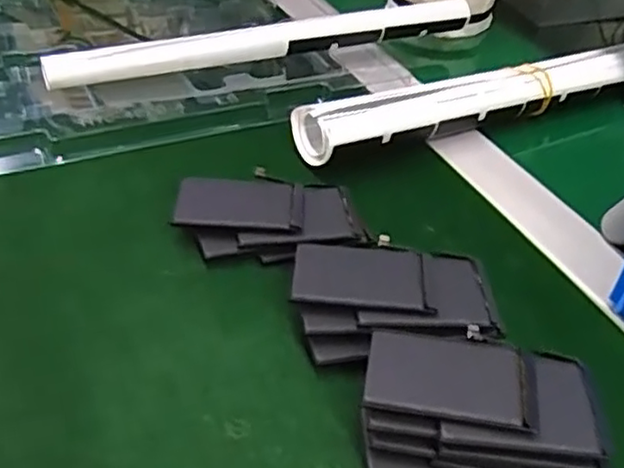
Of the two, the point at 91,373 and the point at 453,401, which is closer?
the point at 453,401

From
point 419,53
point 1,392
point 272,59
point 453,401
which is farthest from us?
point 419,53

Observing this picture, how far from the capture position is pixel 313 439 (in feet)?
0.819

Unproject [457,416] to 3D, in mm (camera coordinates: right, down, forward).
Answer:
(48, 61, 227)

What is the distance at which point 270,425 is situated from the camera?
0.252m

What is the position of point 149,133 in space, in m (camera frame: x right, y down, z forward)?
(-0.089, -0.056, 0.378)

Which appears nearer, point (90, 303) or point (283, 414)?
point (283, 414)

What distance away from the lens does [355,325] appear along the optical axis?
0.896 feet

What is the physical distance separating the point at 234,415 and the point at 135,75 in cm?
23.1

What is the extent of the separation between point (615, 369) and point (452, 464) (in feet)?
0.341

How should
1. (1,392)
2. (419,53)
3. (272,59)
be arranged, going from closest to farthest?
(1,392), (272,59), (419,53)

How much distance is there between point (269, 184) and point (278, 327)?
8.0cm

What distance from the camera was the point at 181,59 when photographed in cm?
40.8

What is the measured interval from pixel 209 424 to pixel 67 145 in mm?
183

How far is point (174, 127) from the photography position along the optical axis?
1.256 ft

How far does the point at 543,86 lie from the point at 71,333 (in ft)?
1.037

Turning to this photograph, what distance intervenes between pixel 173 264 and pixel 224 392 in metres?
0.072

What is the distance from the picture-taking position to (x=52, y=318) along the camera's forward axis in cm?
28.1

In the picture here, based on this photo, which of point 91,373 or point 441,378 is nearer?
point 441,378

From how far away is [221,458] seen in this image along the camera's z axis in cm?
24.2

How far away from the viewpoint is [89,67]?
1.254 ft

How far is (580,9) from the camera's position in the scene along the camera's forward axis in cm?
57.2

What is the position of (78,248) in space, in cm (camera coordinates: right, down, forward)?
(-10.6, 0.7, 31.2)
